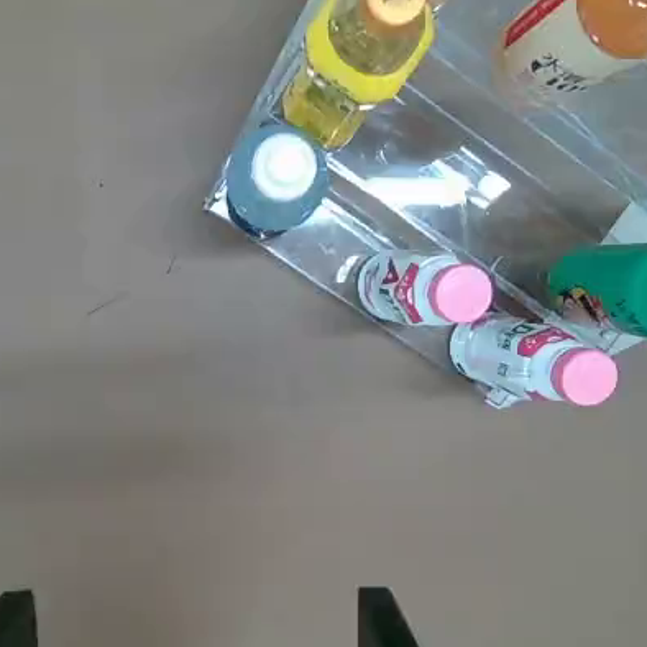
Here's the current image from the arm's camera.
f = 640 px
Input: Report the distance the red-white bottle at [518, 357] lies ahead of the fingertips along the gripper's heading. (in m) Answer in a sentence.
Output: Looking down the gripper's axis, the fingertips are behind the red-white bottle at [518, 357] by 0.34 meters.
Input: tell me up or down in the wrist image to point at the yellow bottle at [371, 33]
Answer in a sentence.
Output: Judging by the wrist camera, the tool tip reaches alignment with the yellow bottle at [371, 33] by moving up.
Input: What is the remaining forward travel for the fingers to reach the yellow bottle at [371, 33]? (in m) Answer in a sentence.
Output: The axial distance from the jaws to the yellow bottle at [371, 33] is 0.18 meters.
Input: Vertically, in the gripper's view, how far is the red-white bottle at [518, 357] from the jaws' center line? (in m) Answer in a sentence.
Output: To line the gripper up with the red-white bottle at [518, 357] in its own frame, it must move 0.03 meters up.
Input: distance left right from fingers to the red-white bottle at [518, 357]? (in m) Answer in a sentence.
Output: I need to move sideways to line up with the red-white bottle at [518, 357], and the move is 0.23 meters to the right.
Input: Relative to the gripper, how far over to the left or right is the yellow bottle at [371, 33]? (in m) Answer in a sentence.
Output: Measured sideways from the fingers, the position of the yellow bottle at [371, 33] is 0.07 meters to the right.
